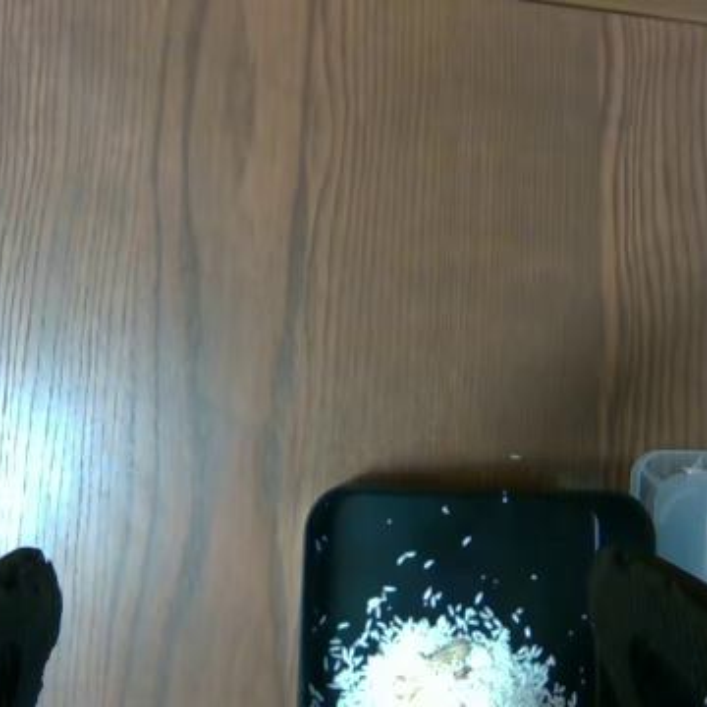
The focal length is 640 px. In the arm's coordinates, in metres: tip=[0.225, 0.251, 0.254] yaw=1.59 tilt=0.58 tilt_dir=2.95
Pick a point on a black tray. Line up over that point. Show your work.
Black tray: at (539, 533)
Spot straight below the gripper: (249, 466)
Error right in the image ~ 0.168 m
Error up in the image ~ -0.037 m
Image right, in the arm's axes = (cos(yaw), sin(yaw)) = (cos(1.59), sin(1.59)) = (-0.019, 1.000)
Image up, in the arm's axes = (-sin(yaw), cos(yaw)) = (-1.000, -0.019)
Move = error right * image right + error up * image up = 0.168 * (-0.019, 1.000) + (-0.037) * (-1.000, -0.019) = (0.034, 0.169) m
Goal = tip + move = (0.225, 0.251) + (0.034, 0.169) = (0.259, 0.420) m
Distance to move = sqrt(0.034**2 + 0.169**2) = 0.172 m
Lined up before the move (within 0.02 m)? 0.172 >= 0.02, so no
